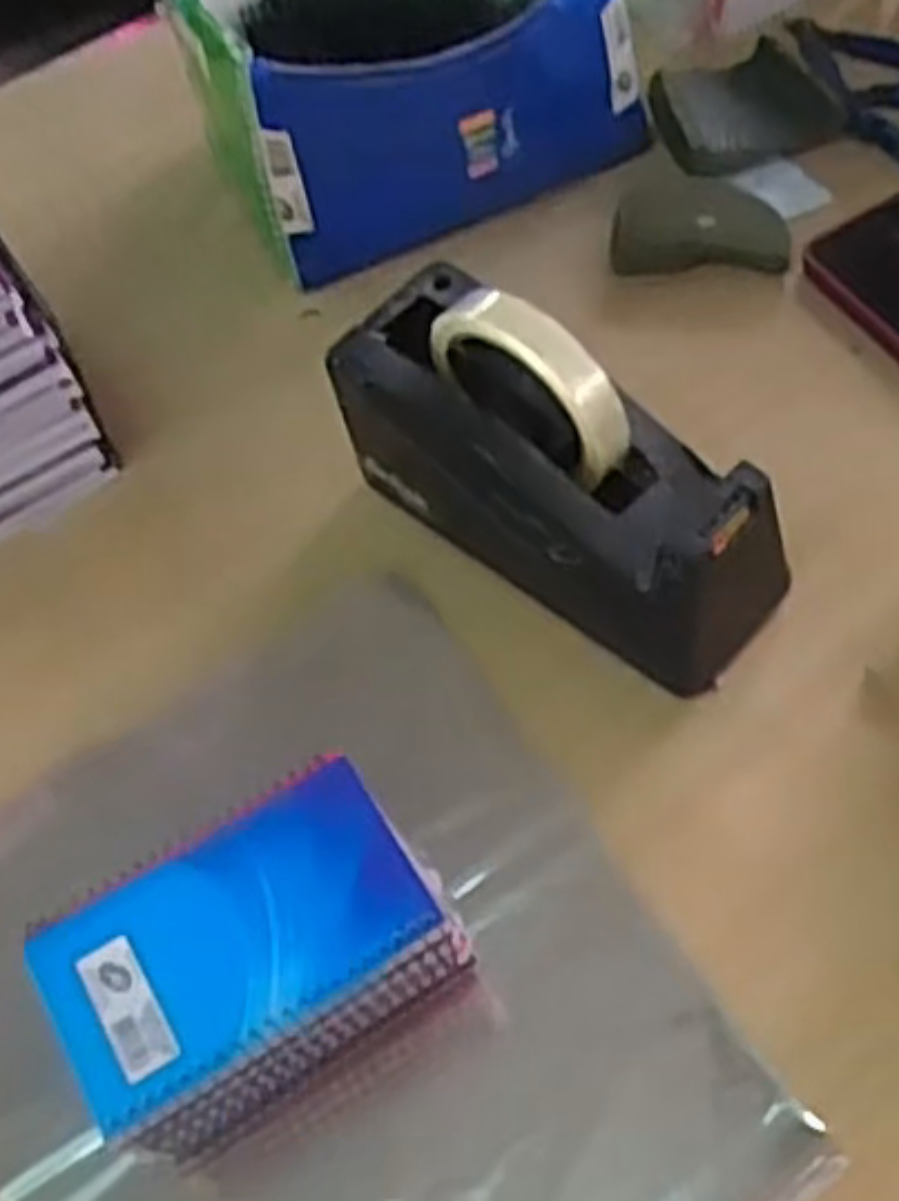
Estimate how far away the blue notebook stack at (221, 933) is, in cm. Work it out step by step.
Edge pixels: (71, 1075), (423, 867)
True size ≈ 15.0 cm
Apparent size = sqrt((423 - 71)^2 + (1075 - 867)^2) = 409 px
Focal length ≈ 1380 px
Depth = focal length * true size / apparent size = 1380 * 15.0 / 409 = 50.6 cm
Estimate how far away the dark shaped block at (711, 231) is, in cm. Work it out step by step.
Edge pixels: (610, 228), (789, 228)
True size ≈ 9.6 cm
Apparent size = 789 - 610 = 179 px
Depth = focal length * true size / apparent size = 1380 * 9.6 / 179 = 74.0 cm
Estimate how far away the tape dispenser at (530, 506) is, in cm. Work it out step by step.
Edge pixels: (346, 330), (761, 631)
True size ≈ 22.3 cm
Apparent size = sqrt((761 - 346)^2 + (631 - 330)^2) = 513 px
Depth = focal length * true size / apparent size = 1380 * 22.3 / 513 = 60.0 cm
